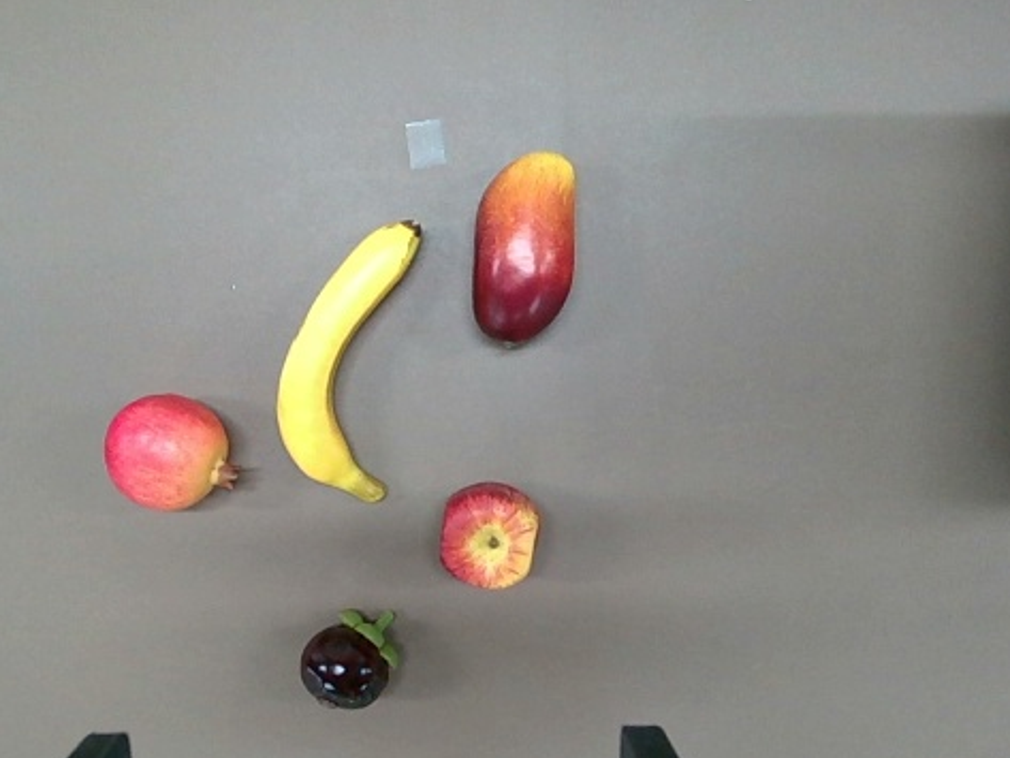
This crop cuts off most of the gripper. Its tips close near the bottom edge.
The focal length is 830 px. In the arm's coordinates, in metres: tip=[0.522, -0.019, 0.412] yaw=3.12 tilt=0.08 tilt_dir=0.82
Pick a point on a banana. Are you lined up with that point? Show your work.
Banana: at (372, 267)
Where the gripper would land: (450, 439)
Gap right in the picture ≈ -0.047 m
Gap up in the picture ≈ 0.116 m
Picture right, in the arm's axes = (cos(yaw), sin(yaw)) = (cos(3.12), sin(3.12)) = (-1.000, 0.022)
Picture up, in the arm's axes = (-sin(yaw), cos(yaw)) = (-0.022, -1.000)
Move = gap right * picture right + gap up * picture up = -0.047 * (-1.000, 0.022) + 0.116 * (-0.022, -1.000) = (0.044, -0.117) m
New position = tip + move = (0.522, -0.019) + (0.044, -0.117) = (0.566, -0.136) m
Length of the move = sqrt(0.044^2 + (-0.117)^2) = 0.125 m
Lined up (within 0.02 m)? 0.125 >= 0.02, so no
